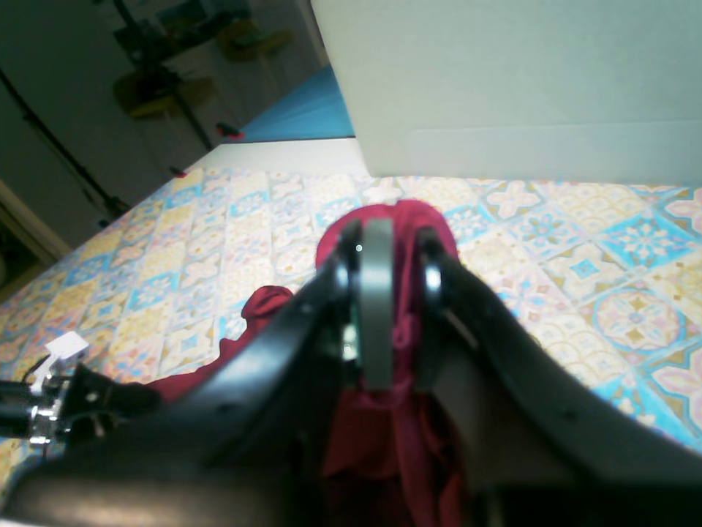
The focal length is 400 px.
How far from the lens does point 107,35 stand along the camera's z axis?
2326mm

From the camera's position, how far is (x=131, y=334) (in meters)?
0.670

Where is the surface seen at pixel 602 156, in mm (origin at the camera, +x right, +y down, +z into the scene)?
(360, -154, 537)

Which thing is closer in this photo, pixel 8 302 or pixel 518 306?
pixel 518 306

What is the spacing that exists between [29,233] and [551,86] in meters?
2.542

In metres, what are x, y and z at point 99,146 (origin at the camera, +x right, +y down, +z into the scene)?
(-1.384, -0.647, 2.372)

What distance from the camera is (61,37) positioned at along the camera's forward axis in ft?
7.188

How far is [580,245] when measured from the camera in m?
0.497

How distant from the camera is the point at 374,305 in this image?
0.091 m

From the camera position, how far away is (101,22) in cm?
229.9

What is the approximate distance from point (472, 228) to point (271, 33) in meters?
2.792

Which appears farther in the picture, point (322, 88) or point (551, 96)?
point (322, 88)

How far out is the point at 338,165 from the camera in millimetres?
880

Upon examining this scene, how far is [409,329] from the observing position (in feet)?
0.307

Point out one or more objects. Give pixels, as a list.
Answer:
- t-shirt (371, 446)

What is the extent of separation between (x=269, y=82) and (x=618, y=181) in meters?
2.863

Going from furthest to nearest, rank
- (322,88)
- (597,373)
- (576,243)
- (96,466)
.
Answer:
(322,88)
(576,243)
(597,373)
(96,466)

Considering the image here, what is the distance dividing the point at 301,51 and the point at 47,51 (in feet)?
4.701
